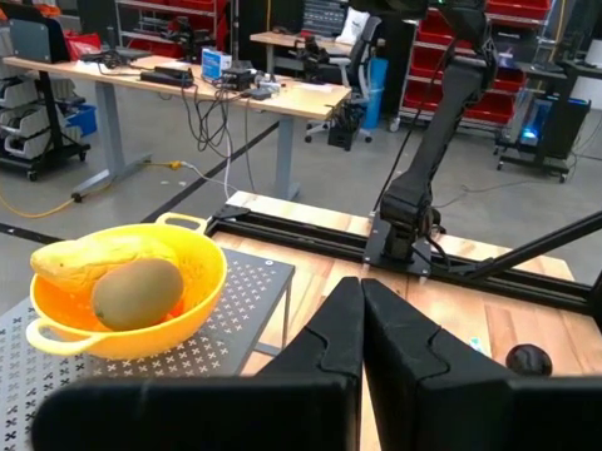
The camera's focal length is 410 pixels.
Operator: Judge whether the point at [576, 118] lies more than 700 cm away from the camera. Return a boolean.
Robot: false
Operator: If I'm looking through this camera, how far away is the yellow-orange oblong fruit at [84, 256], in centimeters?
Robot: Approximately 32.6 cm.
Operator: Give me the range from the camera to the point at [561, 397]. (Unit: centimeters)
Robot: The depth is 3.3 cm.
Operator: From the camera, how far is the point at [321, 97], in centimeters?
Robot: The camera is 222.4 cm from the point at [321, 97].
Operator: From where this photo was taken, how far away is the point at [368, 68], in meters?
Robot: Estimated at 3.607 m.
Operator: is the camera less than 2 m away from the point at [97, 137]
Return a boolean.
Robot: false
